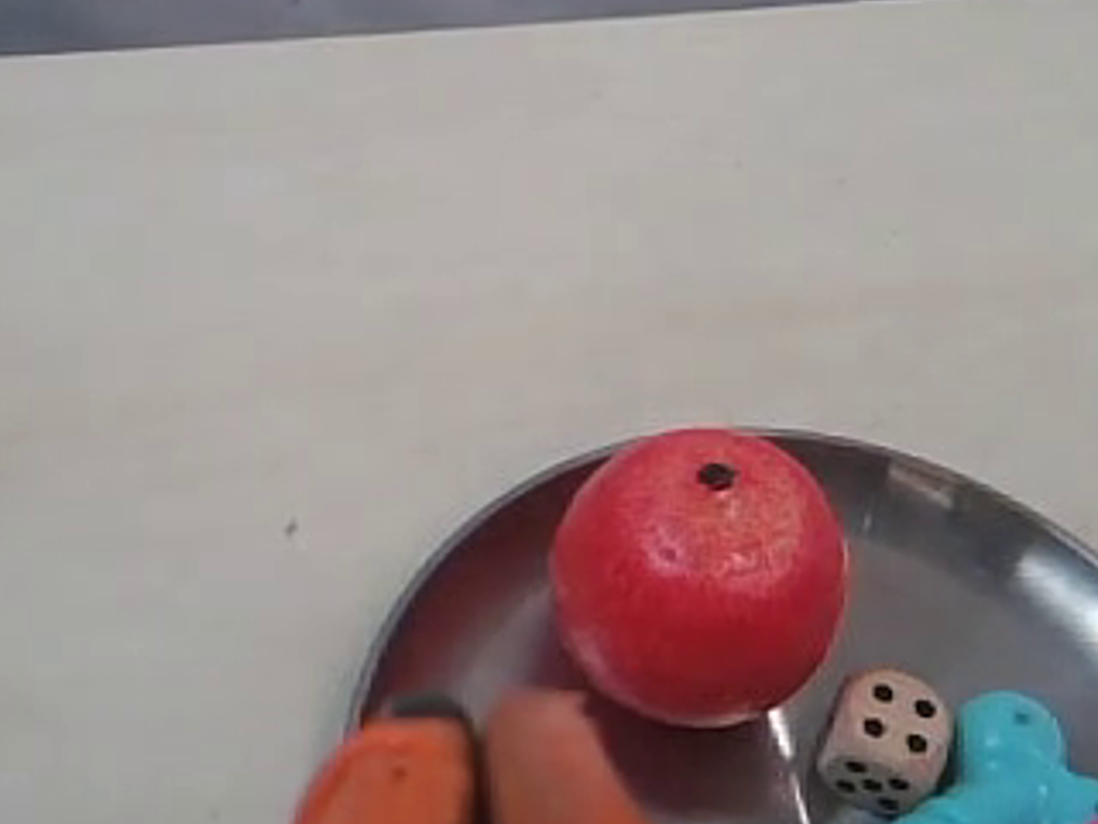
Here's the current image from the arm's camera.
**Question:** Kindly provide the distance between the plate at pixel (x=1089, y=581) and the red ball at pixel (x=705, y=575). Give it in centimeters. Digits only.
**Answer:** 14.6

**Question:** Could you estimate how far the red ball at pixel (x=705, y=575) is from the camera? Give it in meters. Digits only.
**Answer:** 0.443

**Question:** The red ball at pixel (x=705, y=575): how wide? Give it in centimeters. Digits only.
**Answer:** 8.1

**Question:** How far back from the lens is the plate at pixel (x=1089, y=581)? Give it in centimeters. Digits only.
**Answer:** 51.6

